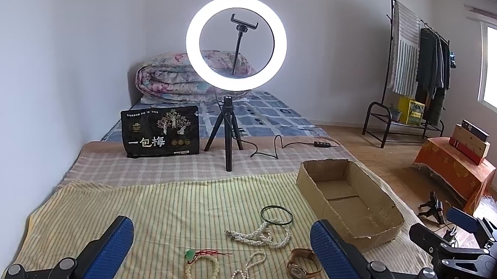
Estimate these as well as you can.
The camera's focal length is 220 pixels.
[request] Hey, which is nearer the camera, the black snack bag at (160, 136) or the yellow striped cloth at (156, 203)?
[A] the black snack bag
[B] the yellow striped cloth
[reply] B
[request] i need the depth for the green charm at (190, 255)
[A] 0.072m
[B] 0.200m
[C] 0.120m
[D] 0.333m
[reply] D
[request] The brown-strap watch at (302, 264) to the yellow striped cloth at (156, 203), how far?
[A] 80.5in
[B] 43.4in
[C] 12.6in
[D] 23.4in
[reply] C
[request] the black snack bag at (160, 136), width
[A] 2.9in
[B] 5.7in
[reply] B
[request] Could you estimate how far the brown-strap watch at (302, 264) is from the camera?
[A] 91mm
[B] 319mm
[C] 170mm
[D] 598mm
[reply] B
